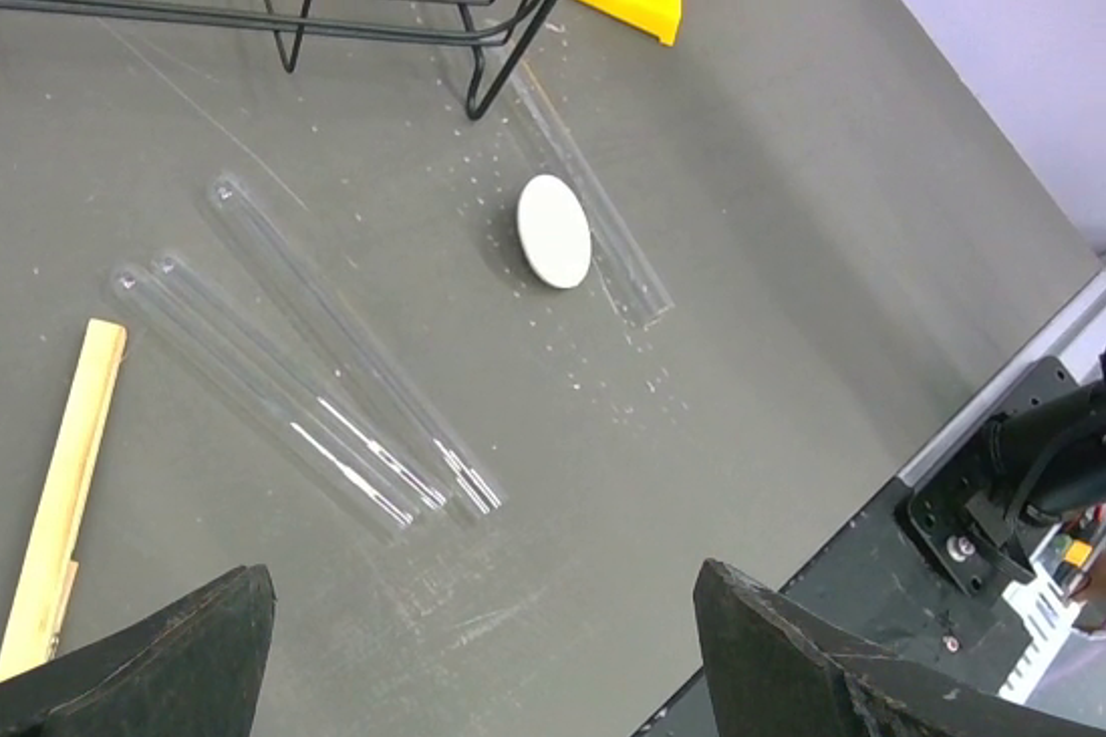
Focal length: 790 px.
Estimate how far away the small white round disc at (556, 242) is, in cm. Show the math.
Actual size ~ 5.1 cm
Edges: (540, 176), (567, 286)
Size in the image = sqrt((567 - 540)**2 + (286 - 176)**2) = 113 px
Depth = focal length * actual size / size in the image = 790 * 5.1 / 113 = 35.7 cm
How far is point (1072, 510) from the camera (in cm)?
41.7
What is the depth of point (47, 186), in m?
0.303
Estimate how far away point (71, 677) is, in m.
0.090
